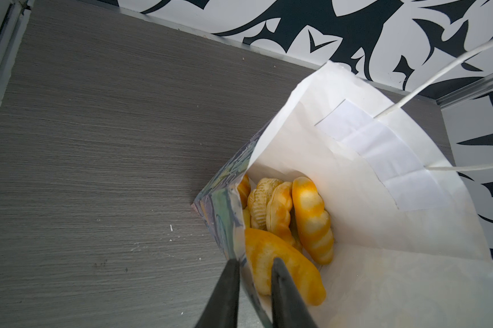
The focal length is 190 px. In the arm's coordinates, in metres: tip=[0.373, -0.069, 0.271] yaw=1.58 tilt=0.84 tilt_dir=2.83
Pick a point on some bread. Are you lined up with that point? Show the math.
Bread: pixel (279, 205)
Going straight down, the gripper lands at: (248, 271)
Offset right in the image ≈ 0.081 m
Offset up in the image ≈ 0.046 m
Image right, in the arm's axes = (cos(yaw), sin(yaw)) = (cos(1.58), sin(1.58)) = (-0.009, 1.000)
Image up, in the arm's axes = (-sin(yaw), cos(yaw)) = (-1.000, -0.009)
Move = offset right × image right + offset up × image up = 0.081 × (-0.009, 1.000) + 0.046 × (-1.000, -0.009) = (-0.047, 0.081) m
Goal = tip + move = (0.373, -0.069) + (-0.047, 0.081) = (0.326, 0.012) m
Distance to move = √((-0.047)² + 0.081²) = 0.094 m
Lined up (within 0.02 m)? 0.094 ≥ 0.02, so no
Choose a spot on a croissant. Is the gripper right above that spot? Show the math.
Croissant: pixel (312, 215)
Going straight down, the gripper lands at: (248, 271)
Offset right in the image ≈ 0.121 m
Offset up in the image ≈ 0.034 m
Image right, in the arm's axes = (cos(yaw), sin(yaw)) = (cos(1.58), sin(1.58)) = (-0.009, 1.000)
Image up, in the arm's axes = (-sin(yaw), cos(yaw)) = (-1.000, -0.009)
Move = offset right × image right + offset up × image up = 0.121 × (-0.009, 1.000) + 0.034 × (-1.000, -0.009) = (-0.035, 0.121) m
Goal = tip + move = (0.373, -0.069) + (-0.035, 0.121) = (0.338, 0.052) m
Distance to move = √((-0.035)² + 0.121²) = 0.126 m
Lined up (within 0.02 m)? 0.126 ≥ 0.02, so no
